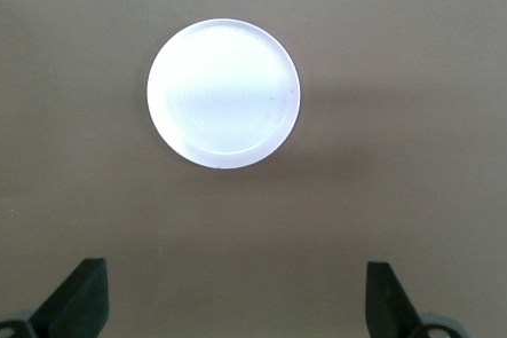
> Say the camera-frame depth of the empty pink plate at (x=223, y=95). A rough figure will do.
roughly 22 in
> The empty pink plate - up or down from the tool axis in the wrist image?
up
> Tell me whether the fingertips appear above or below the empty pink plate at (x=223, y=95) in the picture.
below
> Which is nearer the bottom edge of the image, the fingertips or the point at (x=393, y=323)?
the point at (x=393, y=323)
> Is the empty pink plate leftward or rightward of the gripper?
left
